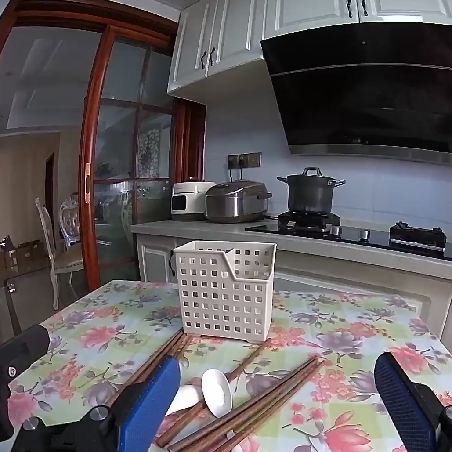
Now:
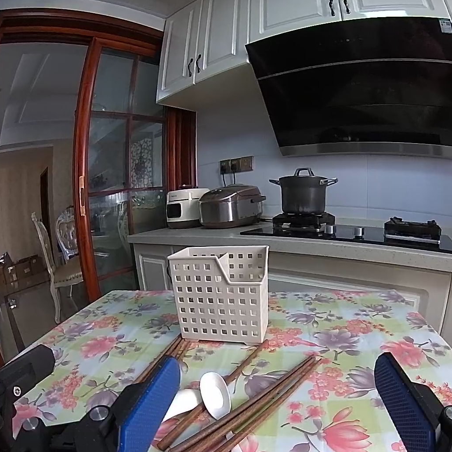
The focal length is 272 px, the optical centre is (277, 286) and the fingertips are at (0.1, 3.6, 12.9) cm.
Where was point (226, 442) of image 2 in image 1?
[227, 441]
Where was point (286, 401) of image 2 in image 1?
[288, 402]
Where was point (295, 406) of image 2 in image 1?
[297, 407]
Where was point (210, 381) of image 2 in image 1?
[212, 378]
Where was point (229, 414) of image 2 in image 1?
[230, 413]
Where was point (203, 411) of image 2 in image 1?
[204, 408]
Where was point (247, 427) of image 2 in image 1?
[249, 426]
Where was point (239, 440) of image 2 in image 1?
[240, 440]
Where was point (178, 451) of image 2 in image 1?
[178, 449]
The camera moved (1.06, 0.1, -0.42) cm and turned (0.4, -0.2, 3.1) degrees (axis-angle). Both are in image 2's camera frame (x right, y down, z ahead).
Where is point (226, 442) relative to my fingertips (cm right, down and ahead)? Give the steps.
Match in image 1: (227, 441)
Lens distortion: too large to triangulate
Depth ≈ 23.6 cm
Right of the camera ≈ -5.1 cm
Down from the camera ≈ 15.5 cm
From the fingertips = (right, down, depth) - fingertips = (-5.1, 15.5, 23.6) - (0.1, 3.6, 12.9) = (-5.2, 11.9, 10.7) cm
Would closing now pinch that exact spot? no
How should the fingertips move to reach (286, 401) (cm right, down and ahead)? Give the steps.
Match in image 1: (288, 402)
Lens distortion: small
With the camera's turn undone = (288, 402) rotated by (-0.4, 0.2, -3.1) degrees = (295, 403)
Parallax in x = 295 - 286 = 9 px, too small to triangulate
Depth ≈ 30.8 cm
Right of the camera ≈ 1.0 cm
Down from the camera ≈ 13.8 cm
From the fingertips = (right, down, depth) - fingertips = (1.0, 13.8, 30.8) - (0.1, 3.6, 12.9) = (0.9, 10.2, 17.9) cm
Would closing now pinch that exact spot? no
